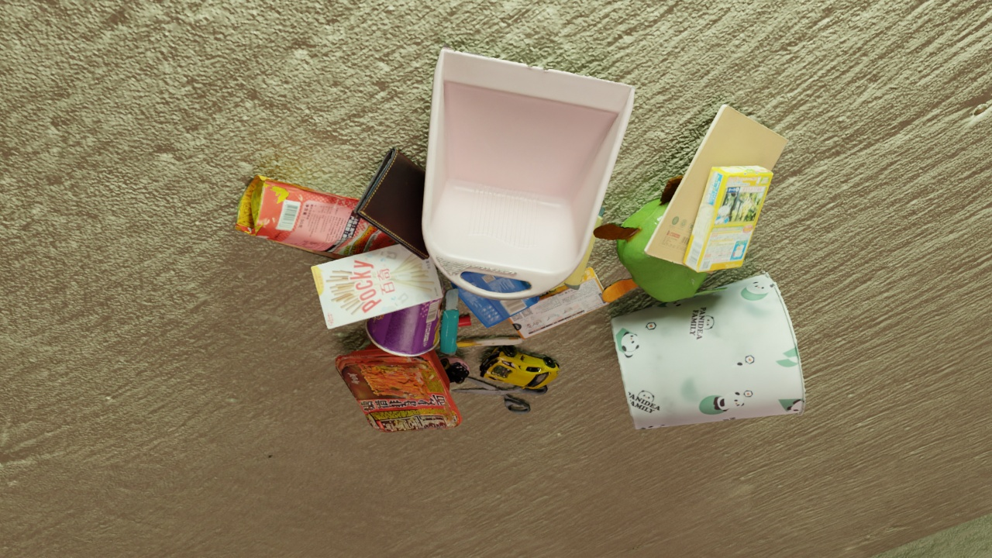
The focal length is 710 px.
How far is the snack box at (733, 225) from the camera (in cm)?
93.9
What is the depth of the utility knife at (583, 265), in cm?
101.1
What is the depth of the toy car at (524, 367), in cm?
122.2
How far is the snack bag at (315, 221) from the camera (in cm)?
90.8
